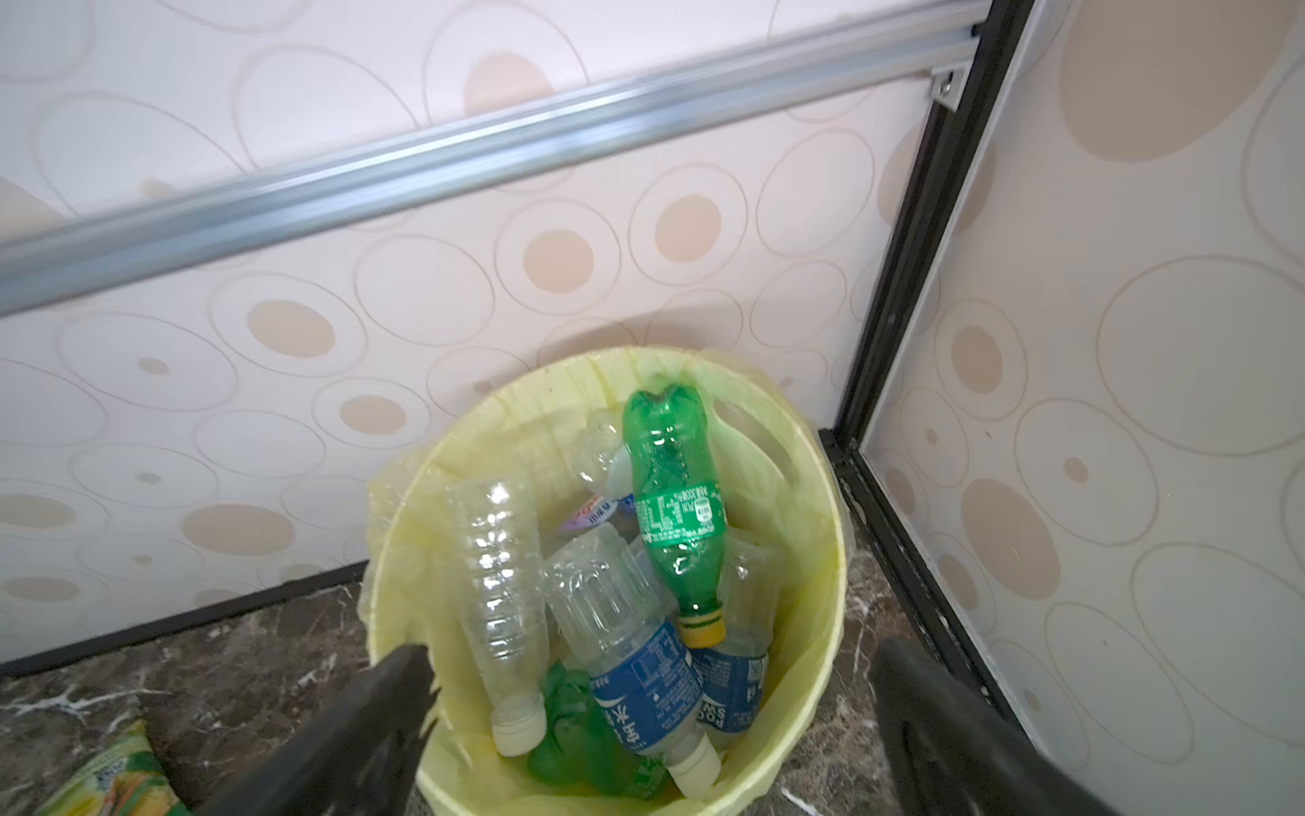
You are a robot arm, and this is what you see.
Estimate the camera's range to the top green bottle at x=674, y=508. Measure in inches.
11.5
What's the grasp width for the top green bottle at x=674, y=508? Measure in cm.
5.7
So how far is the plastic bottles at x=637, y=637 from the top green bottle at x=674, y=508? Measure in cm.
7.8
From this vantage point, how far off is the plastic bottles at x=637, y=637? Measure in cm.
28.4
